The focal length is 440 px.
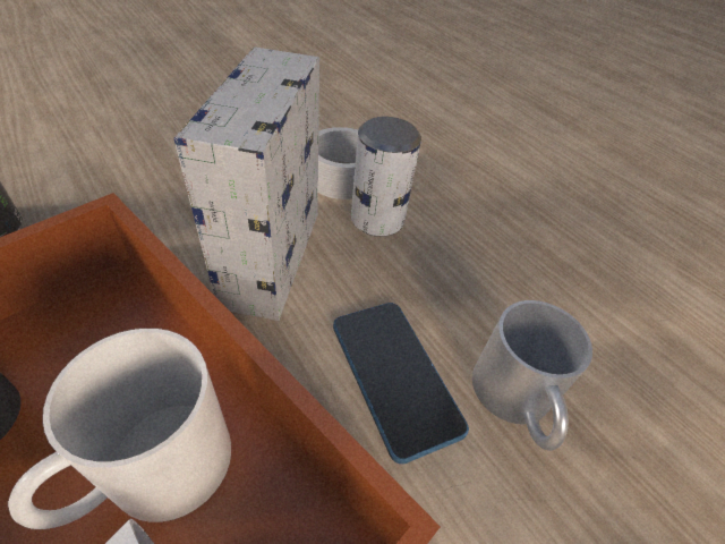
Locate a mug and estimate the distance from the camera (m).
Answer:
(523, 384), 0.340 m

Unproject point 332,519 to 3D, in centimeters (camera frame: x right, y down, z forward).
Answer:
(-2.2, 17.7, 31.8)

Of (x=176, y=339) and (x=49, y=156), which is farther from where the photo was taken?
(x=49, y=156)

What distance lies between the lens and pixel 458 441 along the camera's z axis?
1.196 ft

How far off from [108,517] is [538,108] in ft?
2.710

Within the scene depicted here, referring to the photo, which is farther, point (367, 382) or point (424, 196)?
point (424, 196)

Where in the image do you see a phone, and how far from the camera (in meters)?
(399, 383), 0.389 meters

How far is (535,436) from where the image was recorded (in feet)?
1.143

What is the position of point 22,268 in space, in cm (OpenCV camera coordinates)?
(-30.0, -0.4, 39.1)

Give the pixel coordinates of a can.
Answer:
[384,175]

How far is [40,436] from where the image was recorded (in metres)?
0.339

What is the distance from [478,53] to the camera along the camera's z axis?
0.934 meters

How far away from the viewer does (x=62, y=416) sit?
26.0 cm

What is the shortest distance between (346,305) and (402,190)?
13.9cm

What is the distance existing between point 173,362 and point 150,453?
0.085 metres

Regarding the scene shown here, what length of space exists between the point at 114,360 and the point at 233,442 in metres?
0.113

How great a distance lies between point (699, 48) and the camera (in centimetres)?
107.6

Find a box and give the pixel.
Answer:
[255,178]

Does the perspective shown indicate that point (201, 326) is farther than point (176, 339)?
Yes

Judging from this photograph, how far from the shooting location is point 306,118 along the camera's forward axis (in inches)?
15.58

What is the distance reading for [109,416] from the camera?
313mm
